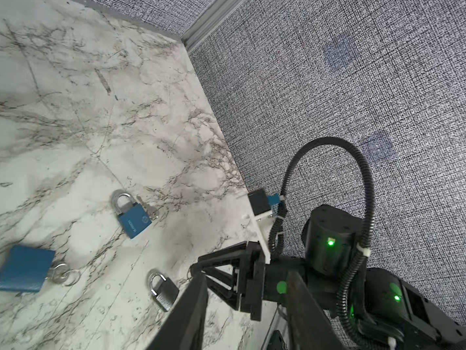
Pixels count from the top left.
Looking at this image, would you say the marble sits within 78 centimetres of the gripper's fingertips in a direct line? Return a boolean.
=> true
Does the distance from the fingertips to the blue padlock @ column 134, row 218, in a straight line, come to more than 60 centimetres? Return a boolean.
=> false
